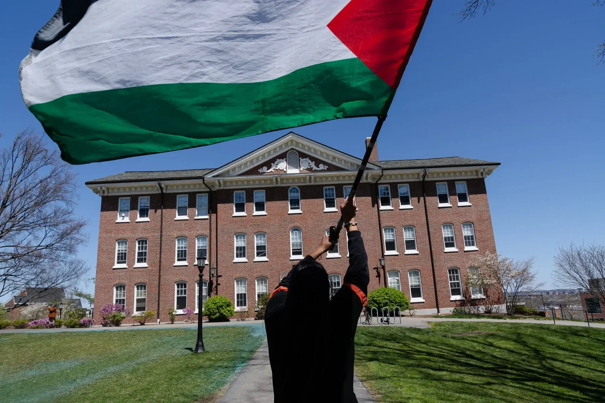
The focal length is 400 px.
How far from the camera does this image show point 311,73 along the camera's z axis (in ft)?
11.0

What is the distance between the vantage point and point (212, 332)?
790 inches

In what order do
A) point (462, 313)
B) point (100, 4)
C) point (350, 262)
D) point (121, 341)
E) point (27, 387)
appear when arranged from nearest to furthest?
point (350, 262)
point (100, 4)
point (27, 387)
point (121, 341)
point (462, 313)

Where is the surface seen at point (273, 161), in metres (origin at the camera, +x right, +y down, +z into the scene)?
(-2.27, -3.15, 31.36)

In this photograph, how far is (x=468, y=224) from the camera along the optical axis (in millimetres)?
31344

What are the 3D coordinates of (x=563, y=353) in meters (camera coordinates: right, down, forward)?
(8.95, 5.20, 13.80)

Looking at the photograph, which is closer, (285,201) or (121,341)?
(121,341)

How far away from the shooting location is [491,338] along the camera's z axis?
1608 cm

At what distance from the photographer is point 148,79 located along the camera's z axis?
323cm

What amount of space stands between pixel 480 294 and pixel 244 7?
102 ft

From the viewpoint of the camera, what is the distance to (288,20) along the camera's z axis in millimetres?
3348

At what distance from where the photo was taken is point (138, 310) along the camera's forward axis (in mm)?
29938

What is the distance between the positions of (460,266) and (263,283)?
1488cm

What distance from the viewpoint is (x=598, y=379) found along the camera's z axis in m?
10.4

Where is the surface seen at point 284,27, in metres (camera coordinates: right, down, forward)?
(-0.15, -1.44, 3.34)

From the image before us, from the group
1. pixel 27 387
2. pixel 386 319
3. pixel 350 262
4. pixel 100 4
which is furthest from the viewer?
pixel 386 319

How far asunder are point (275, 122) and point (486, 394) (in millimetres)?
7871

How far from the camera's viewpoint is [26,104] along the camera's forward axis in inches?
125

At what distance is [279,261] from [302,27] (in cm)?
2754

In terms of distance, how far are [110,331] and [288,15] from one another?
23435mm

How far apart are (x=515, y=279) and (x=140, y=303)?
27104 millimetres

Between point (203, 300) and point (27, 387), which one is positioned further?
point (203, 300)
